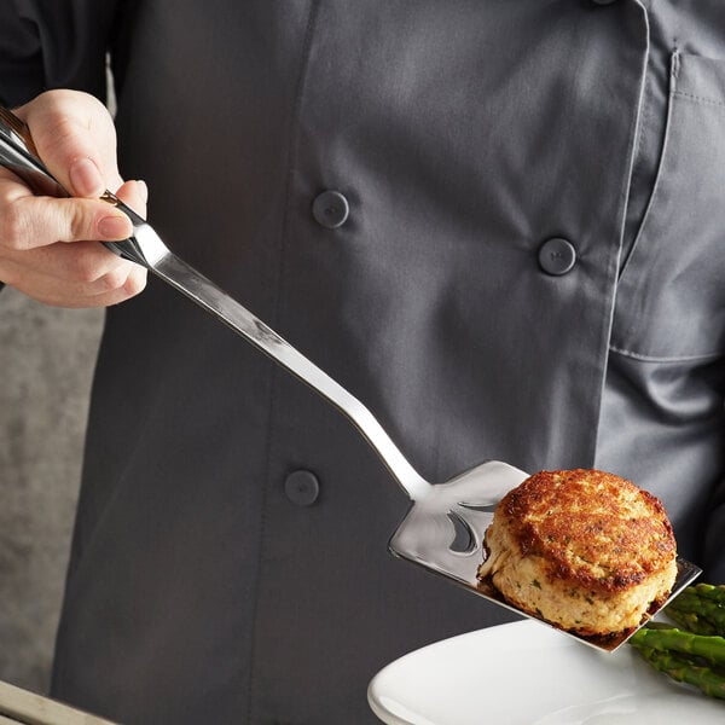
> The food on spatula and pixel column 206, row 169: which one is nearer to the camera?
food on spatula
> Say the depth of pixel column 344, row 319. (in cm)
82.2
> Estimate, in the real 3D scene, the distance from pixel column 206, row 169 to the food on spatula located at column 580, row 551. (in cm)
27.0
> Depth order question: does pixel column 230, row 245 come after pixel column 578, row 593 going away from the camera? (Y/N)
Y
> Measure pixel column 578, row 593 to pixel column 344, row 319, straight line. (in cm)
19.5
